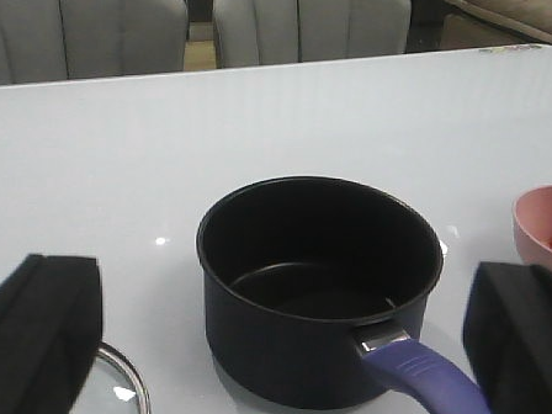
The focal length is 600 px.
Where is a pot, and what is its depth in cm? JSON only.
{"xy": [323, 266], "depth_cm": 51.4}
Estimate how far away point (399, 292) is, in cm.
46.5
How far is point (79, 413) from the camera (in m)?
0.39
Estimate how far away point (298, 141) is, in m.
0.75
